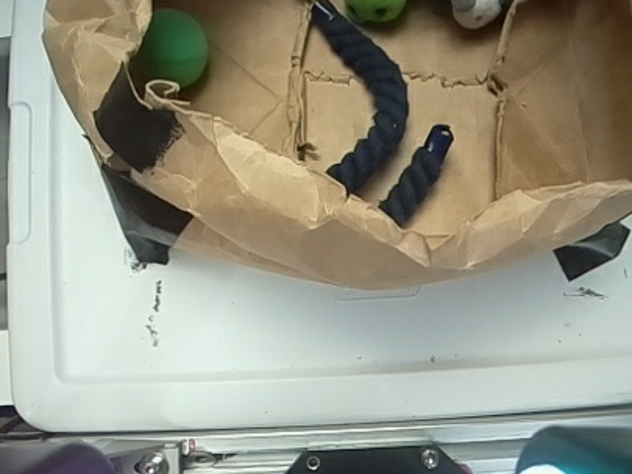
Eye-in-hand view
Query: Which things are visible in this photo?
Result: The photo shows a brown paper container held with black tape on a white plastic surface, with dark blue rope, a green round object, and parts of a lighter green object and a white and grey object inside it.
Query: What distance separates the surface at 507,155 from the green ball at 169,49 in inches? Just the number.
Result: 7.2
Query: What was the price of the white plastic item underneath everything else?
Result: The photo does not show its price.
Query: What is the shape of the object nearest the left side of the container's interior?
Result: It is round, like a sphere.
